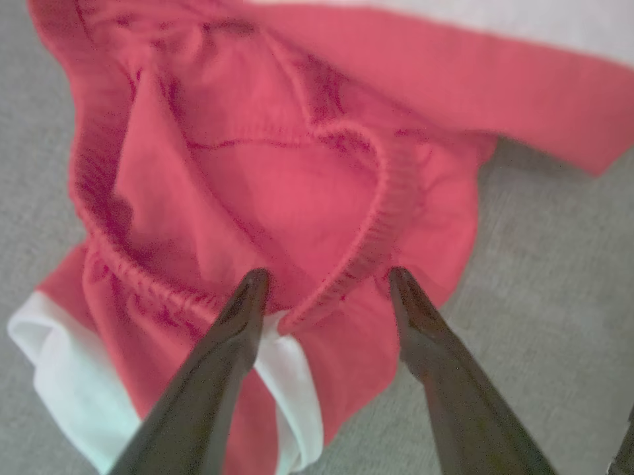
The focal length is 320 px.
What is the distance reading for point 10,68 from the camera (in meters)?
0.139

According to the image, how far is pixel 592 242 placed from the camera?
0.150 meters

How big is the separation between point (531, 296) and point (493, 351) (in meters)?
0.031

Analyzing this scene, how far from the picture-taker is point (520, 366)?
0.469 ft

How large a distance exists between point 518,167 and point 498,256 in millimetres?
42

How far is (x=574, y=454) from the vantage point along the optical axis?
0.149m

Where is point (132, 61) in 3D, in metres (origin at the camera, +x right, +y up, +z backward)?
(-0.073, 0.070, -0.130)

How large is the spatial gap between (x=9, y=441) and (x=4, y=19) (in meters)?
0.187

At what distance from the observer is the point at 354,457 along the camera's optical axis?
13.6 centimetres

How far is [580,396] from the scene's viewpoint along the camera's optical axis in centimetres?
15.1

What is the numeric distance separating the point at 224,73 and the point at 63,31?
66 mm

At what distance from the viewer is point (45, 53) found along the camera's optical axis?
138mm

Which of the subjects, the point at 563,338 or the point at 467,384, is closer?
the point at 467,384

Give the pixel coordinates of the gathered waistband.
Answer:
(360, 245)

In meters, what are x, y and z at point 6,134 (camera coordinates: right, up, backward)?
(-0.133, 0.044, -0.137)

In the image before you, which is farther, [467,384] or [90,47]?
[90,47]

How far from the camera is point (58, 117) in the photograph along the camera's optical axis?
13.6 cm
